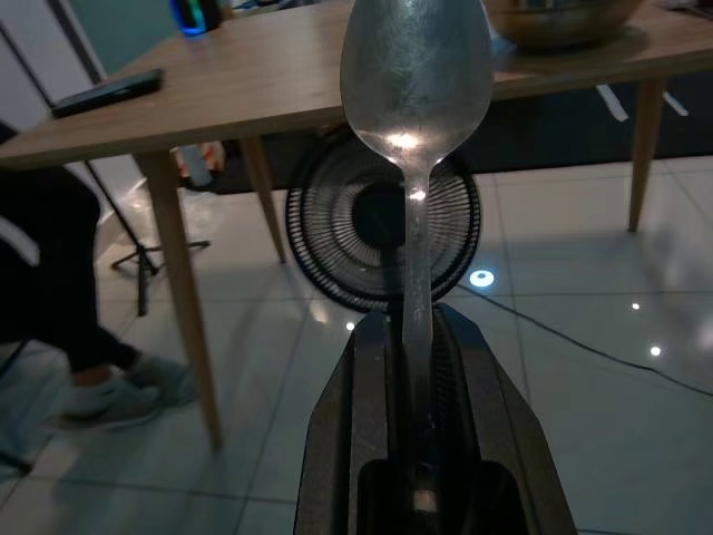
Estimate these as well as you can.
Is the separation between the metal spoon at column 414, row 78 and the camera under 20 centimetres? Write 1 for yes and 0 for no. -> 1
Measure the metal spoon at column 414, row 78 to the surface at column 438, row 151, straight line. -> Around 20 millimetres, point to point.
